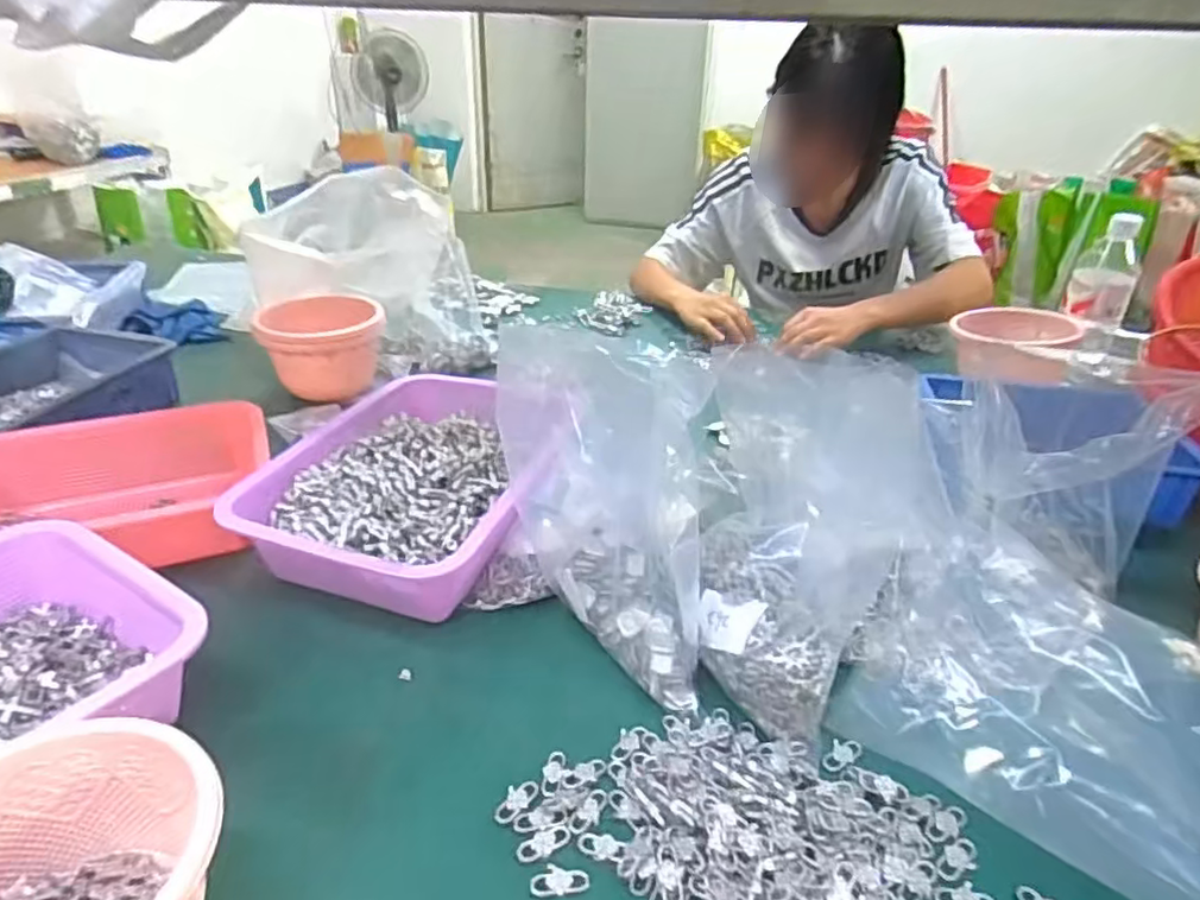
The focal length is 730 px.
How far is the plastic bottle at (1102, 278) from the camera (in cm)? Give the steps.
Opposite edges: (1127, 212), (1091, 322)
True size: about 14.5 cm
Size in the image = sqrt((1127 - 1091)^2 + (322 - 212)^2) = 116 px
Distance from the camera = focal length * true size / size in the image = 730 * 14.5 / 116 = 91.2 cm
